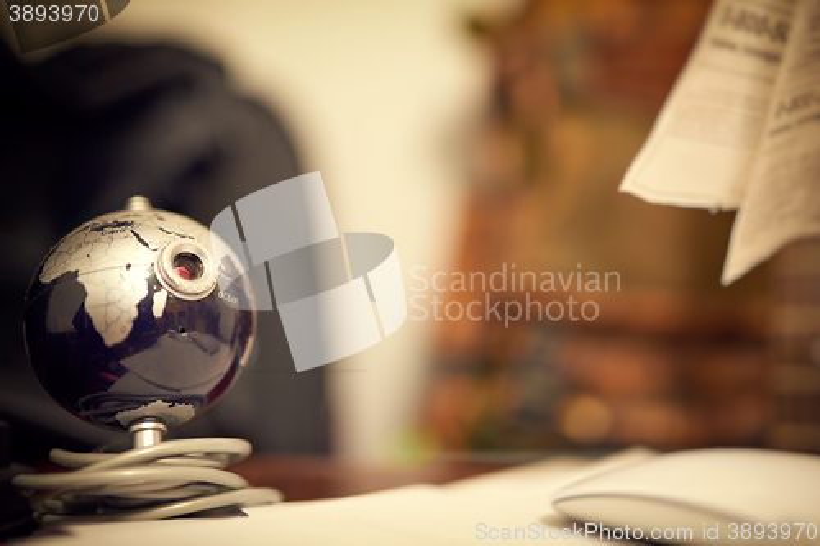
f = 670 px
[request] What's the distance from my viewpoint to the globe-shaped webcam located at <140, 361> in mm? A rough figure will do.
[reply] 173 mm
[request] Report the depth value at the lens ring. In mm, please. A rough figure will do.
[reply] 181 mm
[request] depth check: the white cable located at <145, 484> vs the surface at <282, 48>, which is farther
[reply] the surface at <282, 48>
[request] Under 140 mm from the camera, the surface at <553, 266>? Return a boolean.
[reply] false
[request] What's the distance between the white cable located at <145, 484> and the lens ring located at <186, 269> in mm? A rough figure will do.
[reply] 55 mm
